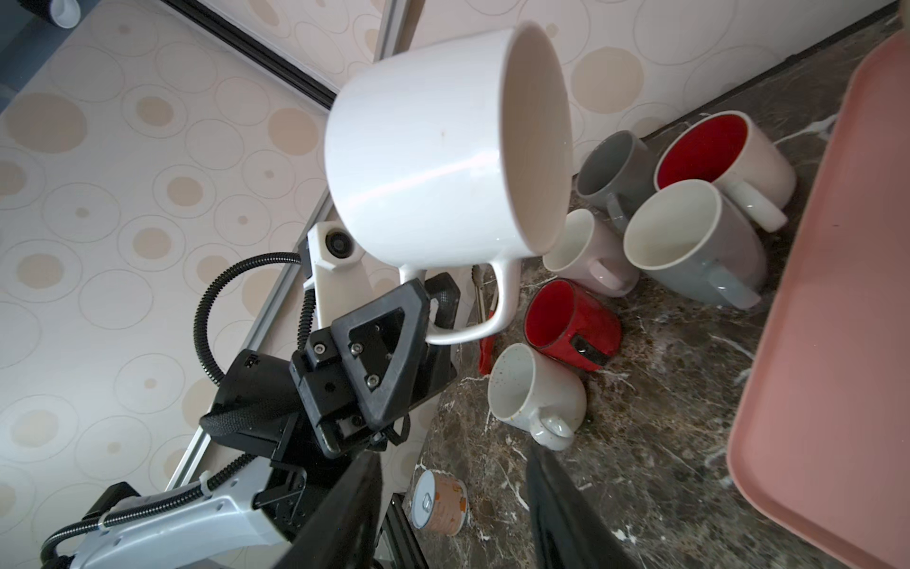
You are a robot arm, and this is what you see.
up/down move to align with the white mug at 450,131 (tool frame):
up: 8.2 centimeters
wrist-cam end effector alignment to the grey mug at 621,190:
right: 18.6 centimeters and up: 1.4 centimeters
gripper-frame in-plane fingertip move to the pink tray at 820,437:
right: 24.9 centimeters and down: 9.7 centimeters
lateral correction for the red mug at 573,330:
right
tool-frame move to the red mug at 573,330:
right: 13.5 centimeters, down: 11.7 centimeters and forward: 23.0 centimeters
